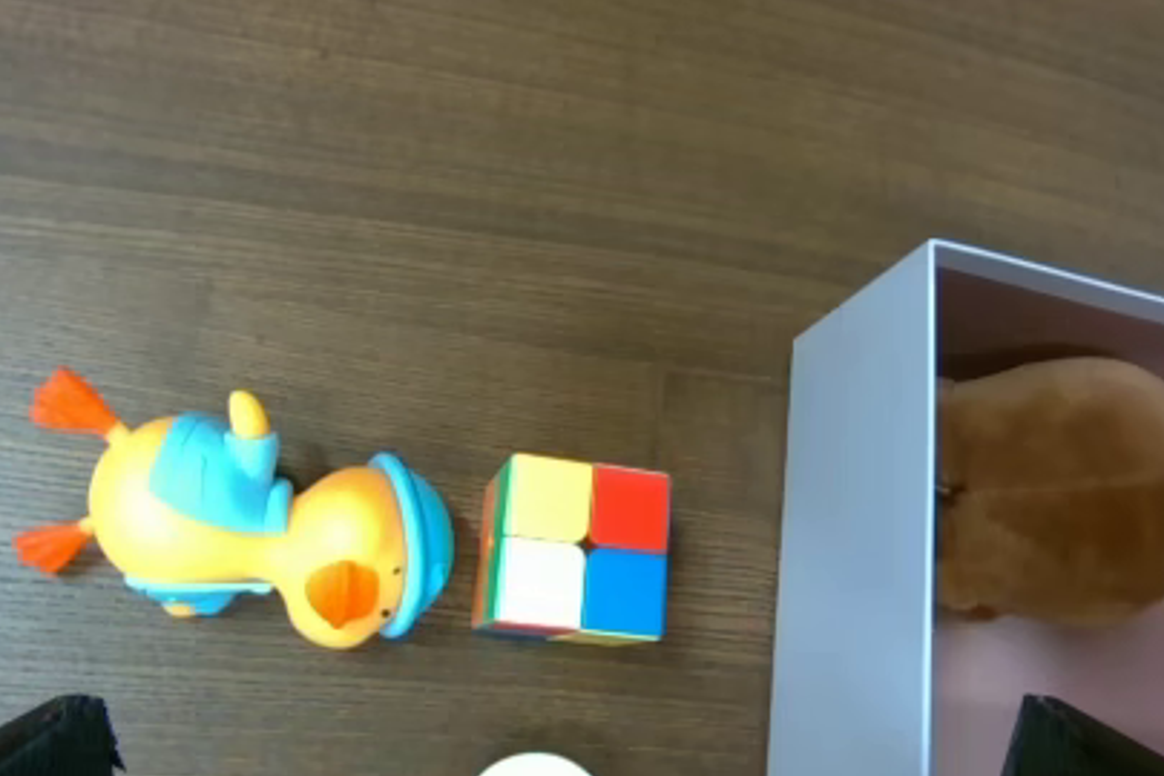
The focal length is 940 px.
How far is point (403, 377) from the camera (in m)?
0.326
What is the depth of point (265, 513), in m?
0.261
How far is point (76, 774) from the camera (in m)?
0.088
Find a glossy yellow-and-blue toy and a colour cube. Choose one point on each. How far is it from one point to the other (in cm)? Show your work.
Glossy yellow-and-blue toy: pixel (208, 530), depth: about 25.2 cm
Colour cube: pixel (573, 521), depth: about 27.4 cm
Difference in the image plane: about 9.9 cm
Depth difference = 27.4 - 25.2 = 2.2 cm
Straight-line distance = sqrt(difference in the image plane^2 + depth difference^2) = sqrt(9.9^2 + 2.2^2) = 10.1 cm
